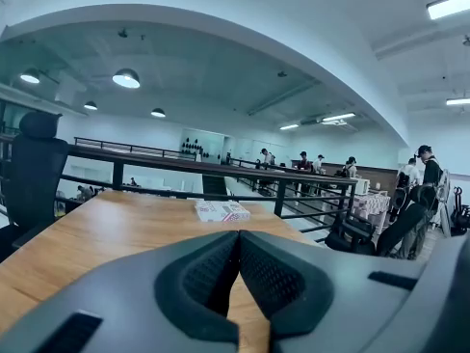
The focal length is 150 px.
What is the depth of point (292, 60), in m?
1.565
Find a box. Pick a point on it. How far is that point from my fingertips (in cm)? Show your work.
Where the fingertips would meet: at (250, 228), depth ≈ 11.0 cm
Box: at (222, 211), depth ≈ 70.8 cm
Ahead = object depth - fingertip depth = 70.8 - 11.0 = 59.8 cm
Right of the fingertips ≈ -9.9 cm
Down from the fingertips ≈ 19.8 cm
Distance = √(ahead² + right² + down²) = √(59.8² + (-9.9)² + 19.8²) = 63.8 cm
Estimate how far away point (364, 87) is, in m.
2.030
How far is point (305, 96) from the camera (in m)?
5.126
